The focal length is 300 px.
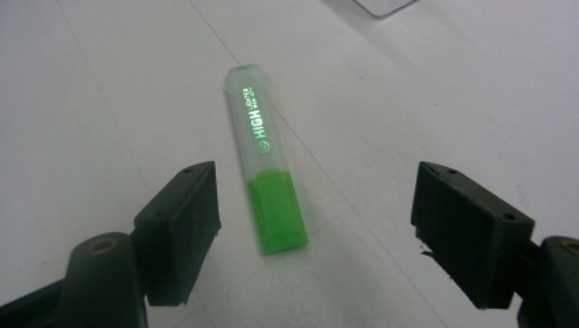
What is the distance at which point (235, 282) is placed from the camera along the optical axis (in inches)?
5.95

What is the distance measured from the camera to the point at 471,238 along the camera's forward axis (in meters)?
0.073

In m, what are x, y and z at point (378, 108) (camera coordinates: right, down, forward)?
(0.059, -0.036, 0.193)

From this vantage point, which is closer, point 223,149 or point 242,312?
point 242,312

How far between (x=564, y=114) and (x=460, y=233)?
185 mm

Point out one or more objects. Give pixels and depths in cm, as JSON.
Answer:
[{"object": "highlighter", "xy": [264, 155], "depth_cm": 16.4}]

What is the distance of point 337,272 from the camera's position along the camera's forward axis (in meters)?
0.153

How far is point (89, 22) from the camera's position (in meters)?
0.232

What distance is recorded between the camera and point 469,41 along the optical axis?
0.718ft

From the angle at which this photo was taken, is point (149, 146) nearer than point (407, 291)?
No

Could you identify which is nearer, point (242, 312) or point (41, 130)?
point (242, 312)

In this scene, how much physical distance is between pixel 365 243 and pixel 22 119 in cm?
23.0

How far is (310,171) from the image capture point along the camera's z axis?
17.5 cm

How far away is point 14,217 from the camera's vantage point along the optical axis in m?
0.166

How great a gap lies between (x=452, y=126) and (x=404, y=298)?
11.0 cm

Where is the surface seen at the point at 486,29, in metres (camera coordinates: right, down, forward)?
(0.151, -0.102, 0.224)

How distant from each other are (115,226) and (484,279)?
0.561ft

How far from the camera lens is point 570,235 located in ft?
0.527
